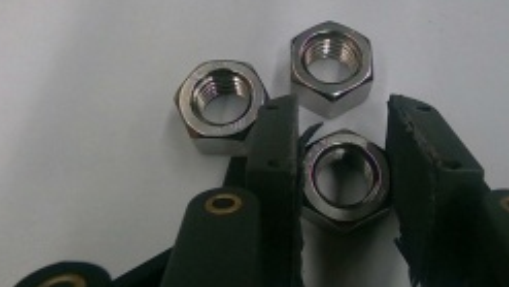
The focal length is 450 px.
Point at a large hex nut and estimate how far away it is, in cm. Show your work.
Pixel: (330, 40)
Edge pixels: (331, 21), (331, 116)
Apparent size = 116 - 21 = 95 px
Actual size ~ 2.5 cm
Depth = focal length * actual size / apparent size = 450 * 2.5 / 95 = 11.8 cm
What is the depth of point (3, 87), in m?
0.122
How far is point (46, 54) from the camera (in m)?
0.127
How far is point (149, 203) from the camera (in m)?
0.109
